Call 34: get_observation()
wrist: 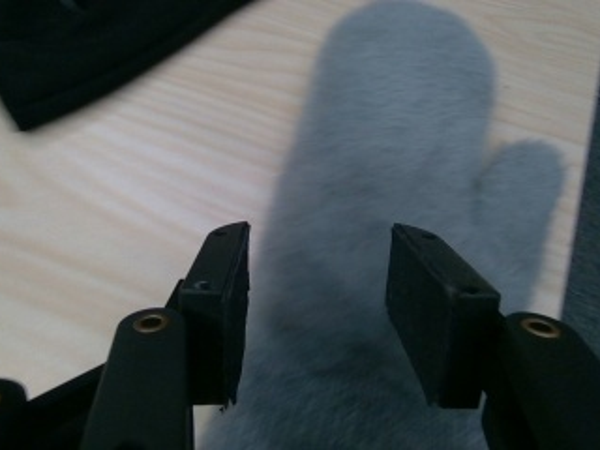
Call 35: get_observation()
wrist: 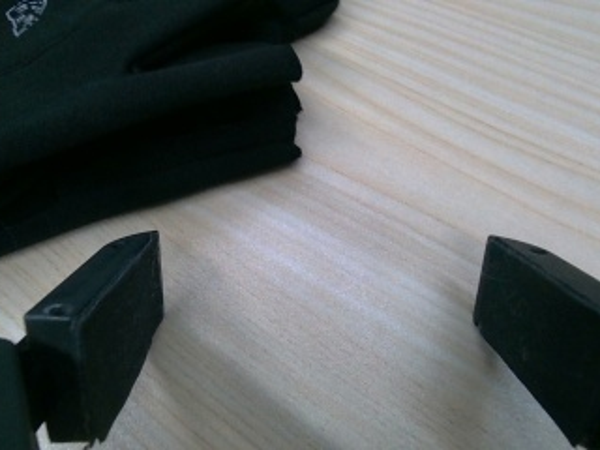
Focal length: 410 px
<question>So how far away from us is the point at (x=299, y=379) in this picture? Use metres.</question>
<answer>The camera is 0.09 metres from the point at (x=299, y=379).</answer>
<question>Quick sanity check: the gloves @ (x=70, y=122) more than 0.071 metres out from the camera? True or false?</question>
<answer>true</answer>
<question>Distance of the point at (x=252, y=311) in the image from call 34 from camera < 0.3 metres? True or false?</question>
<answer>true</answer>
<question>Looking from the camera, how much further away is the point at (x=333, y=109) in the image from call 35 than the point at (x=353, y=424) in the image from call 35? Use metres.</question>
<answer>Depth difference is 0.04 metres.</answer>
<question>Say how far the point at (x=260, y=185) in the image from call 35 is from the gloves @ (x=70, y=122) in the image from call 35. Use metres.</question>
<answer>The distance is about 0.05 metres.</answer>
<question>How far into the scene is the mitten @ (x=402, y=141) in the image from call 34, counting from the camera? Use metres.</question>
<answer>Close to 0.19 metres.</answer>
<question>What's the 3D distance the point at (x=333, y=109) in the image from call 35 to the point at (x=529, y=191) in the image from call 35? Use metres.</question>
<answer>It's about 0.06 metres.</answer>
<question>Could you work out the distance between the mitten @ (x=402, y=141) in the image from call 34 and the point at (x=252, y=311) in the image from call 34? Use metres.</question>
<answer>Roughly 0.10 metres.</answer>
